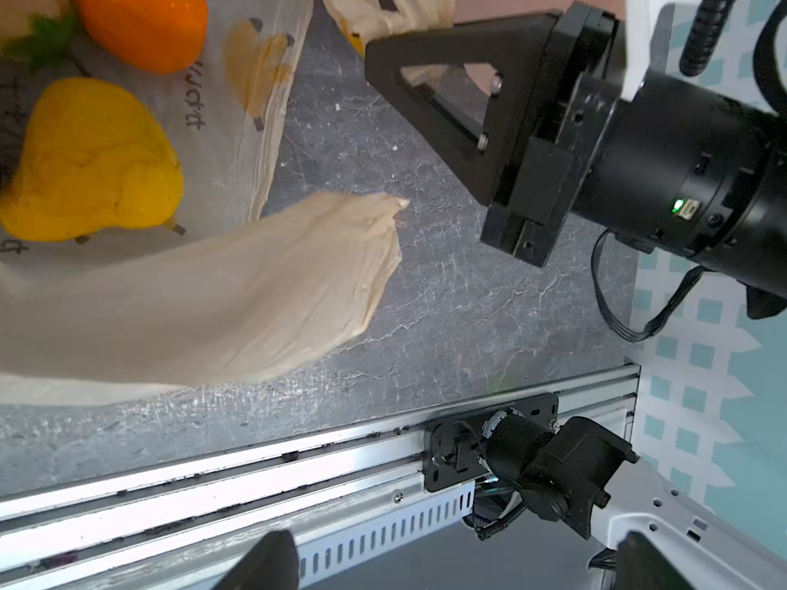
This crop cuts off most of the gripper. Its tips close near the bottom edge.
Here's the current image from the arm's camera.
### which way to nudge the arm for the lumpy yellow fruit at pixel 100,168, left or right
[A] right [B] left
B

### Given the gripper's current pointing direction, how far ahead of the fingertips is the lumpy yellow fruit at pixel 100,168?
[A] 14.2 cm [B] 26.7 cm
A

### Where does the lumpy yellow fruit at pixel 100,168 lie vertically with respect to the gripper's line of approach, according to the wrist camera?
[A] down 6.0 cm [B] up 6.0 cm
B

